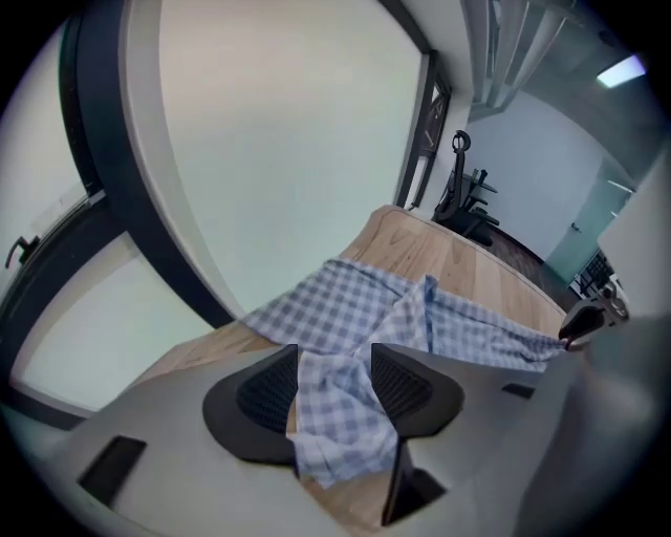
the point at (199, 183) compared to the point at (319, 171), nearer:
the point at (199, 183)
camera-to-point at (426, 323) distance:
201mm
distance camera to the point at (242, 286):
610mm
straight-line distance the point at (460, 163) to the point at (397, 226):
1223mm
